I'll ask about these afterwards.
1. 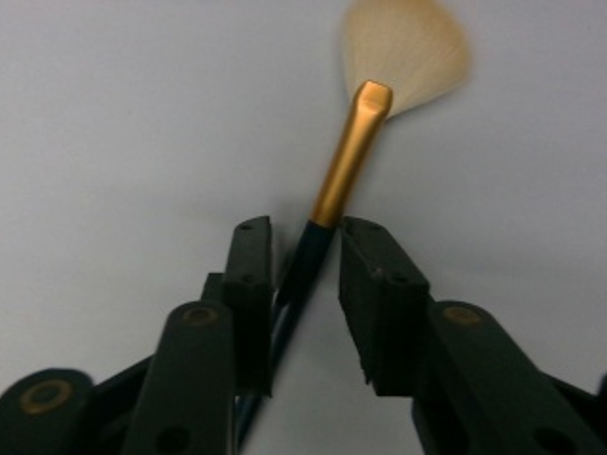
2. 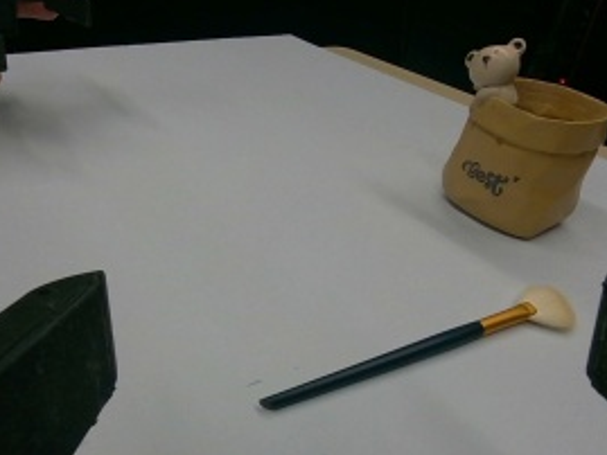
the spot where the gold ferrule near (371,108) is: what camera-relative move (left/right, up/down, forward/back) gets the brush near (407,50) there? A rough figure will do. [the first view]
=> Left by 8 mm; down by 13 mm; forward by 2 mm.
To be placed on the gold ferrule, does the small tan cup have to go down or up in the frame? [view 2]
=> Down.
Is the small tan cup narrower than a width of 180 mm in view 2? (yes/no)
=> Yes.
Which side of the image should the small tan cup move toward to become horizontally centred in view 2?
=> Left.
